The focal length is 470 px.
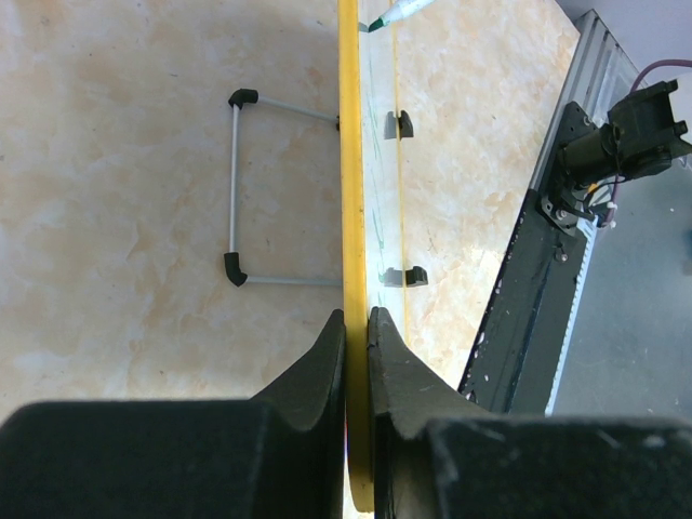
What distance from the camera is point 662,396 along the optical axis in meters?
0.63

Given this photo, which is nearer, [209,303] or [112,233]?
[112,233]

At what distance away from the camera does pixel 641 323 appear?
0.64m

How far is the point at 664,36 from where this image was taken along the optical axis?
2.351 ft

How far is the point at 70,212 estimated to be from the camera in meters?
0.30

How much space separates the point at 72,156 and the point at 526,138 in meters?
0.49

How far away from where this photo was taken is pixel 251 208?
37.0 cm

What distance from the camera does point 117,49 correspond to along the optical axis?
33.8 centimetres

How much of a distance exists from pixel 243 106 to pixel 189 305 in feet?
0.55

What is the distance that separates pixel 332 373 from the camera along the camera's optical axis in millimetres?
101

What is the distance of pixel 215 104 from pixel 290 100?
2.66 inches

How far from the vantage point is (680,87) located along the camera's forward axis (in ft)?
1.51

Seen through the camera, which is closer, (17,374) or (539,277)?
(17,374)

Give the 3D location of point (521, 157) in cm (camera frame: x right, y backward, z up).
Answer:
(21.7, -56.9, 12.6)

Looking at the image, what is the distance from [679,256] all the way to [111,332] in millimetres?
813

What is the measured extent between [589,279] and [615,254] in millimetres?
80

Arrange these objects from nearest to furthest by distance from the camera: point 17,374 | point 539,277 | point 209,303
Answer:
point 17,374 < point 209,303 < point 539,277

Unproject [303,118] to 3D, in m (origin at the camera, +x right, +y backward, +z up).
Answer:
(-0.037, -0.410, 0.124)

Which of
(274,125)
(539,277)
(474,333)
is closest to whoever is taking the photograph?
(274,125)

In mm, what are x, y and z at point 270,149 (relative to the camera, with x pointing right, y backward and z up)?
(-62, -388, 90)

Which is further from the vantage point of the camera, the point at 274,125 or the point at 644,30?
the point at 644,30

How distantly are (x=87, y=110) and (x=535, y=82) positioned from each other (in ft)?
1.76

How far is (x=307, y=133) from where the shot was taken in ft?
1.34
